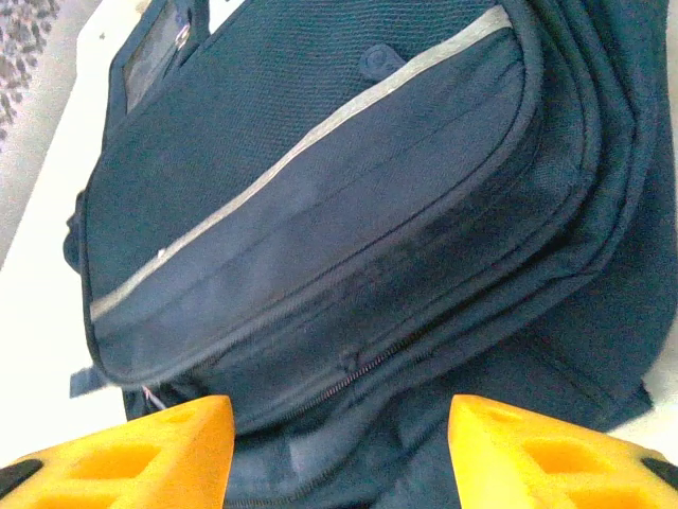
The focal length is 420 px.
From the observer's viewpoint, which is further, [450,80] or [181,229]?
[181,229]

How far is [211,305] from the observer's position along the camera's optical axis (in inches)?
6.65

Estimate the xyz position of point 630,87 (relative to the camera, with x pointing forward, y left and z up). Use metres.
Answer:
(0.131, -0.093, 0.055)

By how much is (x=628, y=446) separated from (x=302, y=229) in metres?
0.112

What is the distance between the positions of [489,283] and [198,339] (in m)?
0.114

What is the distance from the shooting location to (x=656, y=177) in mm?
133

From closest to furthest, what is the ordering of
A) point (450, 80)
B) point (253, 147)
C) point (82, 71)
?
1. point (450, 80)
2. point (253, 147)
3. point (82, 71)

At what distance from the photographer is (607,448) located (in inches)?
2.62

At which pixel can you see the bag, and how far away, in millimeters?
(318, 211), 150 millimeters

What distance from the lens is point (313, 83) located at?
0.561 ft

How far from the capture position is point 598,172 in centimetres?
13.0

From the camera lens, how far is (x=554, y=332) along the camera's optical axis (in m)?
0.139

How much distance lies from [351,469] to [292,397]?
0.033 m

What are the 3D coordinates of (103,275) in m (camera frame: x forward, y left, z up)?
(0.221, 0.126, -0.009)

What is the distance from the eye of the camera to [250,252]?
16.3 centimetres

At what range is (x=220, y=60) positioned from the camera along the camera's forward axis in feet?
0.701

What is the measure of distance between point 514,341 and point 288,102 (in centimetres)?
13.0

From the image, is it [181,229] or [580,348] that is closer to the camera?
[580,348]
